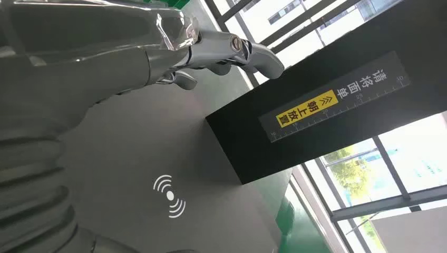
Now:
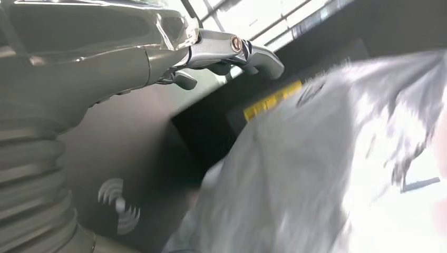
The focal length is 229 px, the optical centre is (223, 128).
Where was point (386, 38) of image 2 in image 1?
[418, 52]
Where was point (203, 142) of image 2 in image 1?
[236, 143]
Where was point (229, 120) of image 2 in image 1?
[261, 124]
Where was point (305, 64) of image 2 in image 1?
[336, 74]
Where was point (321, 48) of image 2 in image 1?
[353, 60]
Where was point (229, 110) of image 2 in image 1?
[262, 115]
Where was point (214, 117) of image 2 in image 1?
[248, 121]
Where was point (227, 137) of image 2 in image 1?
[259, 139]
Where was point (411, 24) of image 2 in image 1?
[445, 39]
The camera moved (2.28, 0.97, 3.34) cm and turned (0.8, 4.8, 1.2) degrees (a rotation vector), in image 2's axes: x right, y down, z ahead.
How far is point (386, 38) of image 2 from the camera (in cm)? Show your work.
In image 1: (418, 52)
Lens distortion: small
Corrected for the turn = (418, 52) rotated by (-0.8, -4.8, -1.2) degrees = (385, 57)
Shift in y = 57 - 38 = 19 px
Pixels from centre = 57 - 128 = -71 px
Depth = (focal length * move down - pixels from centre * move ahead) / shift = (229 * 0.97 - (-71) * 3.34) / 19 = (222.13 - (-237.14)) / 19 = 459.27 / 19 = 24.2 cm
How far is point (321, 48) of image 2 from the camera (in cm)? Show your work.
In image 1: (353, 60)
Lens distortion: small
Corrected for the turn = (353, 60) rotated by (-0.8, -4.8, -1.2) degrees = (327, 64)
Shift in y = 64 - 48 = 16 px
Pixels from centre = 64 - 128 = -64 px
Depth = (focal length * move down - pixels from centre * move ahead) / shift = (229 * 0.97 - (-64) * 3.34) / 16 = (222.13 - (-213.76)) / 16 = 435.89 / 16 = 27.2 cm
